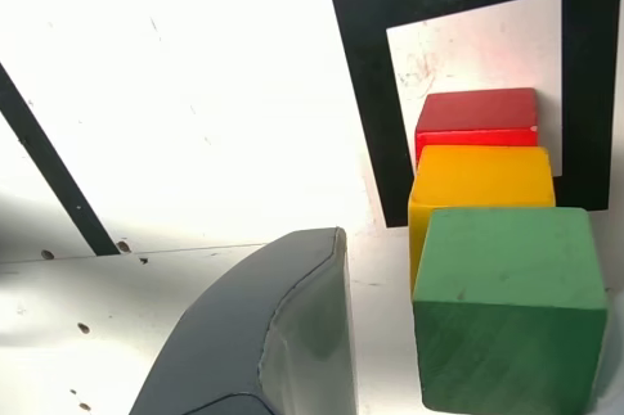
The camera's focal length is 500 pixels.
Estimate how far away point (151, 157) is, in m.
0.255
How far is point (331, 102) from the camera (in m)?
0.214
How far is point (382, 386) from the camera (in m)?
0.325
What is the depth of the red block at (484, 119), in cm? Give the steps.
Real size ≈ 4.1 cm
Opposite edges: (415, 130), (536, 111)
Apparent size = √((536 - 415)² + (130 - 111)²) = 122 px
Distance from the camera = focal length × real size / apparent size = 500 × 4.1 / 122 = 16.8 cm
